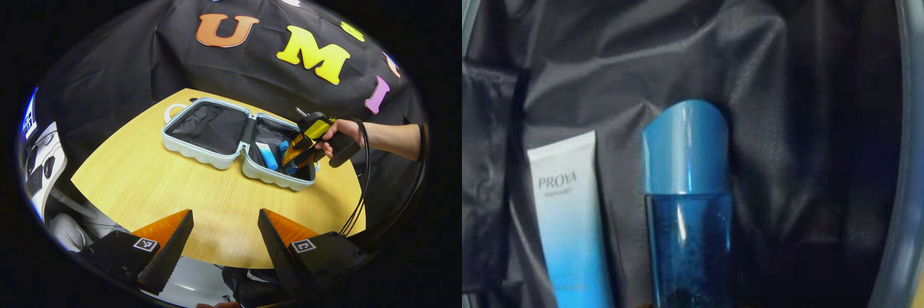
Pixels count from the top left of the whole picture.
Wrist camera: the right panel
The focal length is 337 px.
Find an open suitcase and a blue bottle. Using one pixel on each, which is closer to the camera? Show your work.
Open suitcase: pixel (916, 121), depth ≈ 8.8 cm
Blue bottle: pixel (688, 238), depth ≈ 12.7 cm
Depths: 8.8 < 12.7
Closer: open suitcase
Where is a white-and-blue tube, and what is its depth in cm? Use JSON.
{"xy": [569, 227], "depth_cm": 16.5}
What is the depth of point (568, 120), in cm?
17.7
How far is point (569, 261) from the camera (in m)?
0.160
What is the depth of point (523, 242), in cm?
18.0
